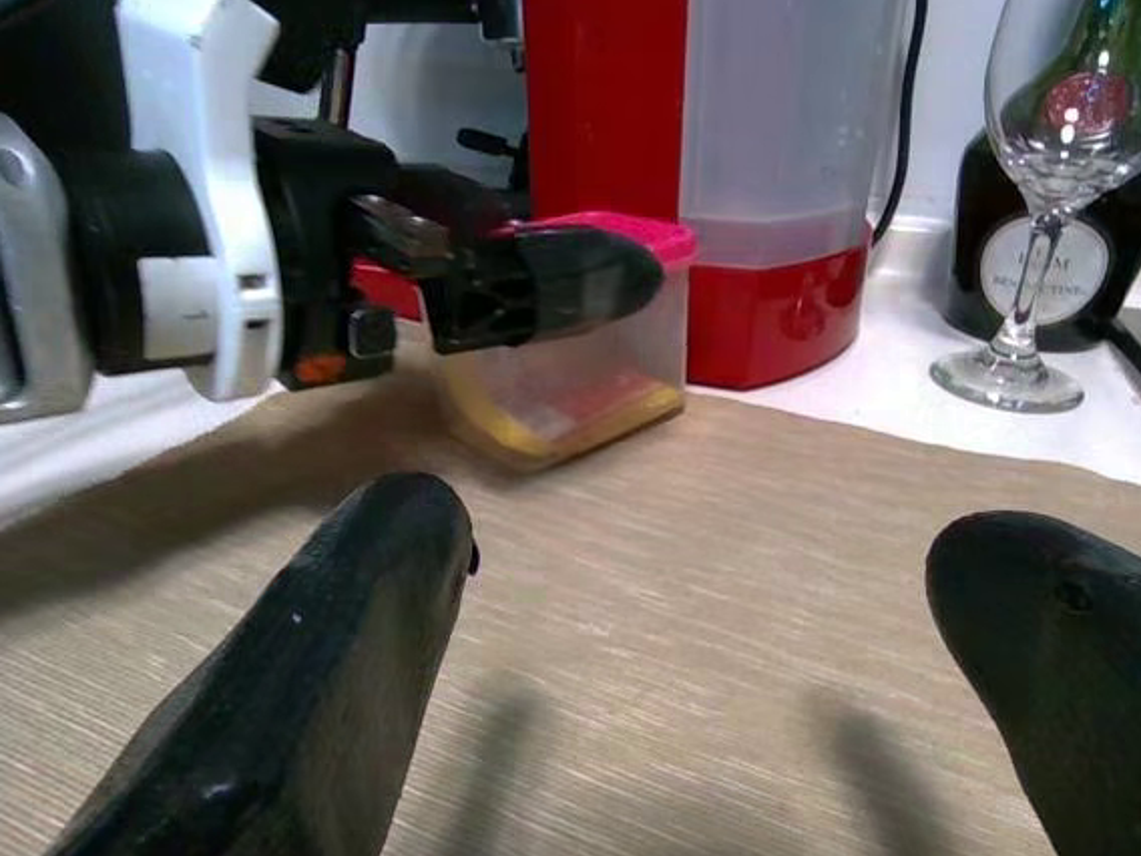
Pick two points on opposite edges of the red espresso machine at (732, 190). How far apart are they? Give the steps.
Actual size ≈ 14.6 cm
Endpoints: (533, 190), (868, 190)
Size in pixels = 868 − 533 = 335 px
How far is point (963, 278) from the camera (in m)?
0.433
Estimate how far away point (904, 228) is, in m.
0.513
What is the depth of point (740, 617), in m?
0.211
